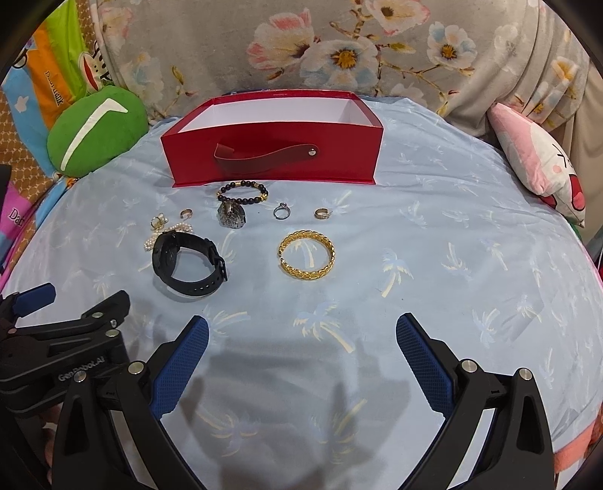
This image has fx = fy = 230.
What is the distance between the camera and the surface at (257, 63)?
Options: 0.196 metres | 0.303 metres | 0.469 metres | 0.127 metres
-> 0.469 metres
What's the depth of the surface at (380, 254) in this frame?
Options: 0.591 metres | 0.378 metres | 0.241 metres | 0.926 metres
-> 0.241 metres
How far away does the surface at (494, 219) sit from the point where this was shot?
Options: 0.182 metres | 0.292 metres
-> 0.292 metres
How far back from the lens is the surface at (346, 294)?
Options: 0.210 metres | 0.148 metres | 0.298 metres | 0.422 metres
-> 0.210 metres
